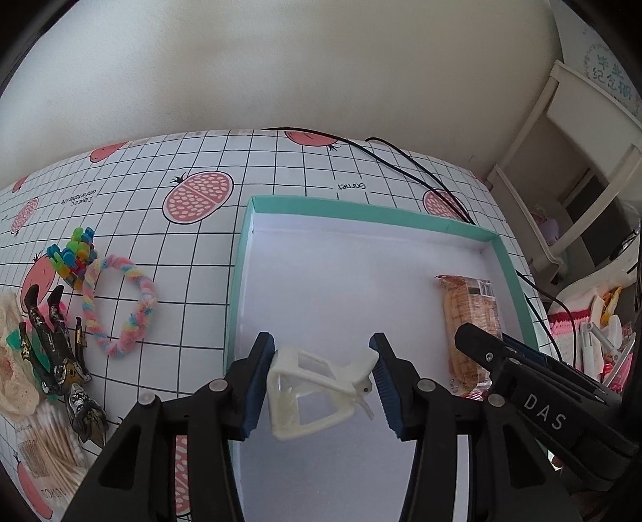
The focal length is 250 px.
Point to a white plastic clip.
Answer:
[313, 386]

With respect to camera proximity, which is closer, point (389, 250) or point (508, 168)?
point (389, 250)

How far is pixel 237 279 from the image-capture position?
0.13m

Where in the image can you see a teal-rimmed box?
(361, 208)

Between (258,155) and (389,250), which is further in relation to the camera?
(258,155)

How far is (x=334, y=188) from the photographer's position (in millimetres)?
224

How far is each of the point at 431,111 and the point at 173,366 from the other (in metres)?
0.45

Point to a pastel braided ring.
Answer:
(120, 305)

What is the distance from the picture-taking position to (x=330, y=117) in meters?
0.31

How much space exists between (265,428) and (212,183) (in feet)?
0.67

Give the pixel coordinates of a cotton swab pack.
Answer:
(49,441)

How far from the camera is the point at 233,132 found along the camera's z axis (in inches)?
9.75

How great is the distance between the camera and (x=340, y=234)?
0.620 ft

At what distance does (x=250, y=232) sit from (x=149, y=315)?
8.8 cm

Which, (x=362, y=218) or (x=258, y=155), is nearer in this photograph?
(x=362, y=218)

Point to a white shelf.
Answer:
[581,160]

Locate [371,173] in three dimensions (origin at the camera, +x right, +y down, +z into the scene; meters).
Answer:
(0.056, -0.112, 0.249)

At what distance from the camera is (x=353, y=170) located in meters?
0.25

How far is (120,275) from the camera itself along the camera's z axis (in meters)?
0.14

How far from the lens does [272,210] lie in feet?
0.56

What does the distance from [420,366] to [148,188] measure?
28.3cm

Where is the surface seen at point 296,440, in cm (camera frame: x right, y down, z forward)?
(-1.3, 9.2, 11.6)
